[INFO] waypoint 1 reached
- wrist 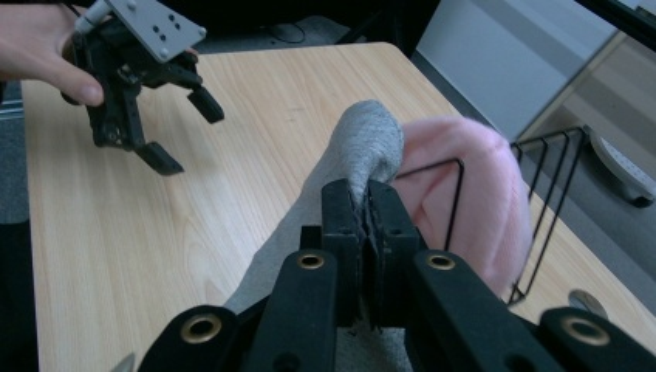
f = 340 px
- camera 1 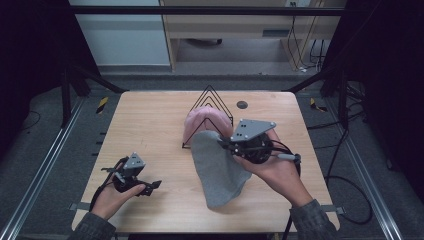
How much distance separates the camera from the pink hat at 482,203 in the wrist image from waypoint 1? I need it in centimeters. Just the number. 22
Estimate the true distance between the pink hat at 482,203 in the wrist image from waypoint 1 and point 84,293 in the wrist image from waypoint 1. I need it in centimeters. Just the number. 33
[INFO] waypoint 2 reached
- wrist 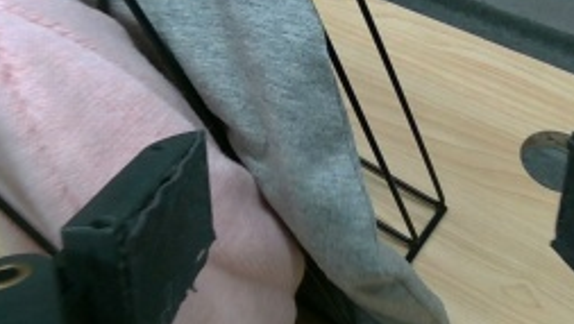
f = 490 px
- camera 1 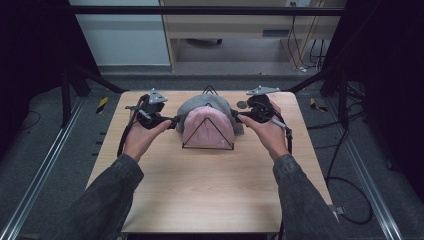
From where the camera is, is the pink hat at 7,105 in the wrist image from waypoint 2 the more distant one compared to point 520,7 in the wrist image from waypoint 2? No.
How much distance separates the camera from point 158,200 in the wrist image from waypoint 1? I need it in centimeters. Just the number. 35
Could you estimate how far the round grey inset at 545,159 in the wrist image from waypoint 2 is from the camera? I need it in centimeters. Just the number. 30
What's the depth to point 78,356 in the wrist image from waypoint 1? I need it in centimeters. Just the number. 26
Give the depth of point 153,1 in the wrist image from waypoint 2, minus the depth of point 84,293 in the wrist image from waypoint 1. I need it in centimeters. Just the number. -13
